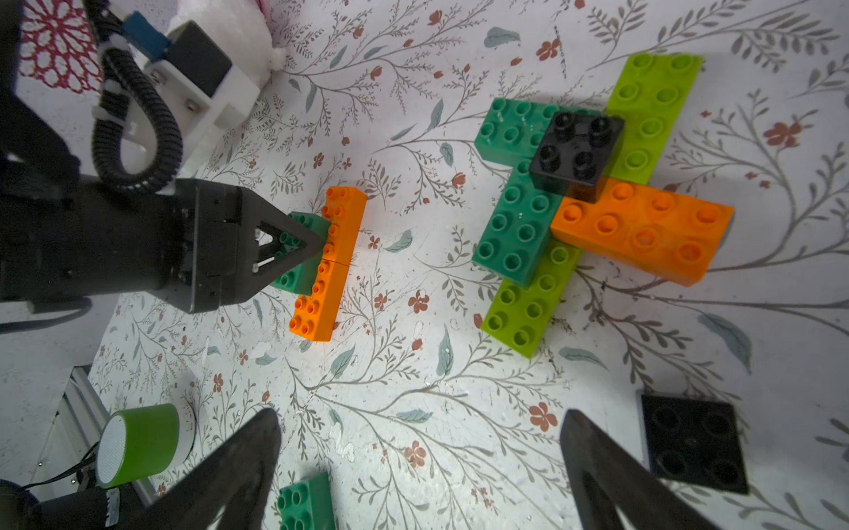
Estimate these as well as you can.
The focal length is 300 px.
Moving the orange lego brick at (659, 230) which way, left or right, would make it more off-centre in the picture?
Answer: right
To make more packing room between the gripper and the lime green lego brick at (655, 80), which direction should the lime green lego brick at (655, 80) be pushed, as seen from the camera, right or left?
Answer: right
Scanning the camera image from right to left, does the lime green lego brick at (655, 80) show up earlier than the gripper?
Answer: yes
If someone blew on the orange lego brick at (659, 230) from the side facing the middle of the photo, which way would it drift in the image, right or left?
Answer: right
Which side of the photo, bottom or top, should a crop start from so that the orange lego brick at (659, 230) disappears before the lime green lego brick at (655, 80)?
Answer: bottom
